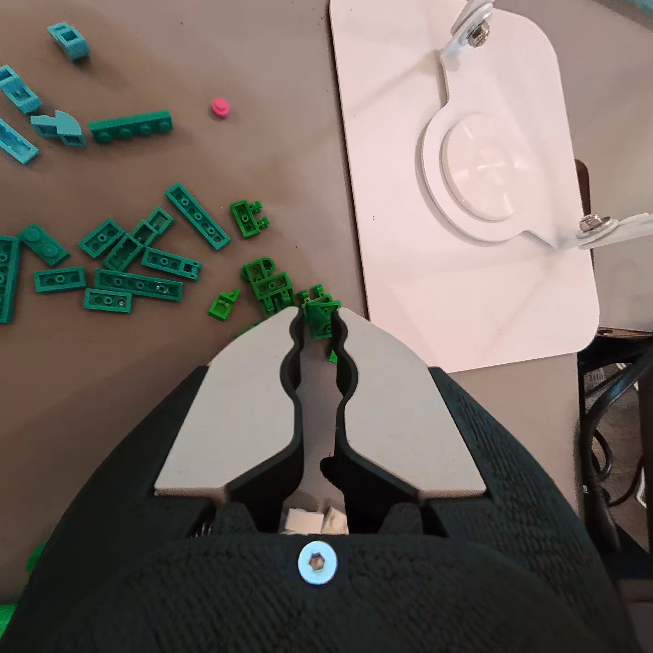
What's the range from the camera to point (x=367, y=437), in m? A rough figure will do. Around 0.07 m
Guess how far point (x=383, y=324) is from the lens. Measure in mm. Around 171 mm
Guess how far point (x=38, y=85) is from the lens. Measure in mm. Around 134 mm
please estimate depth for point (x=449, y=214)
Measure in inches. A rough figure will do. Around 7 in
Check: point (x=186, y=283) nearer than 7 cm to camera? No
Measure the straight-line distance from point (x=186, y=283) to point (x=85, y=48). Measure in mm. Around 102 mm
